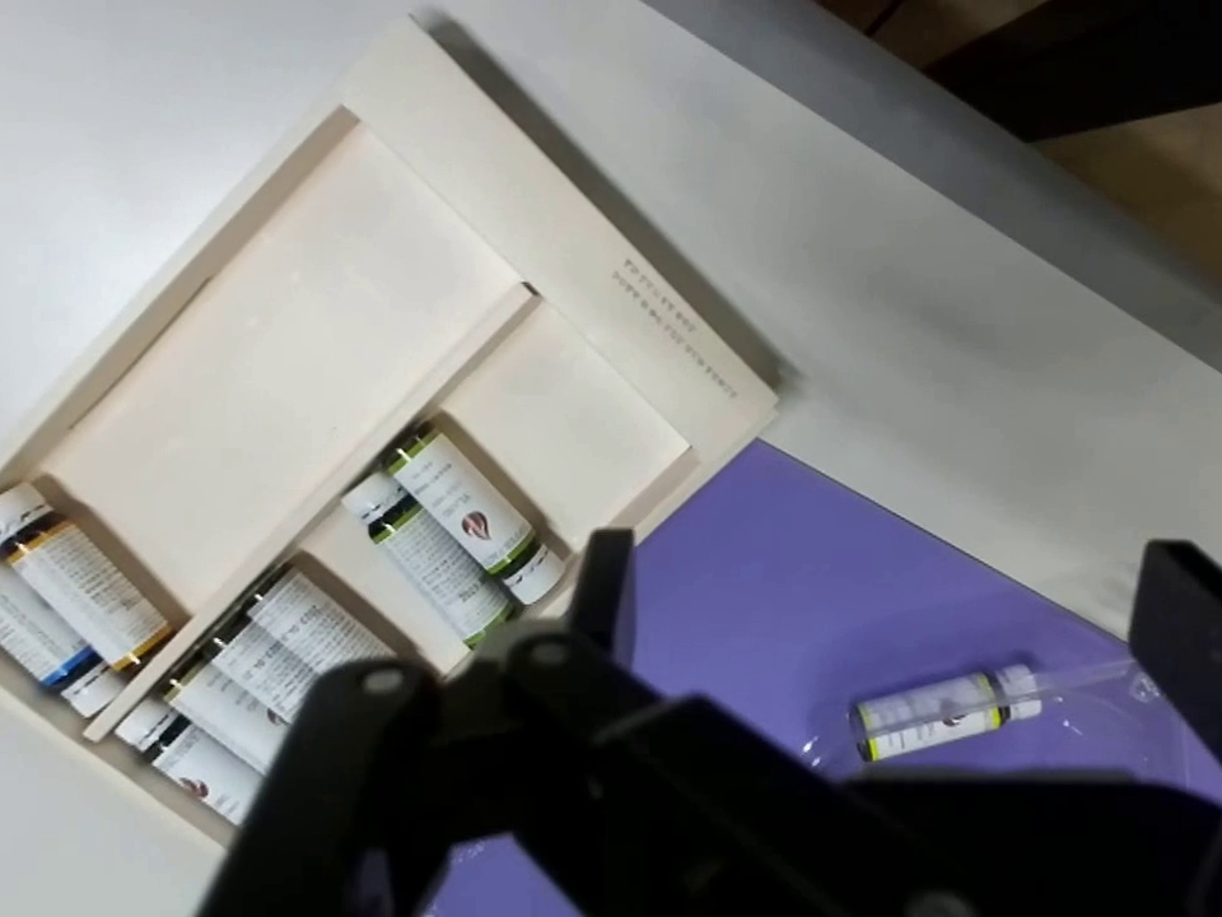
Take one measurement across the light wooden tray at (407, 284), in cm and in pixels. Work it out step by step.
Real size ≈ 28.3 cm
Opposite edges: (62, 743), (596, 209)
Apparent size = √((596 - 62)² + (743 - 209)²) = 755 px
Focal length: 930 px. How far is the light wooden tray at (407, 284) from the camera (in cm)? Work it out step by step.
Depth = focal length · real size / apparent size = 930 · 28.3 / 755 = 34.9 cm
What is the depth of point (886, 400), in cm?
37.9
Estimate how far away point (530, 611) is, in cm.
37.0
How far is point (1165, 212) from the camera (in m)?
1.274
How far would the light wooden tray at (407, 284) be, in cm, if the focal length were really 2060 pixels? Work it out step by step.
Depth = focal length · real size / apparent size = 2060 · 28.3 / 755 = 77.2 cm
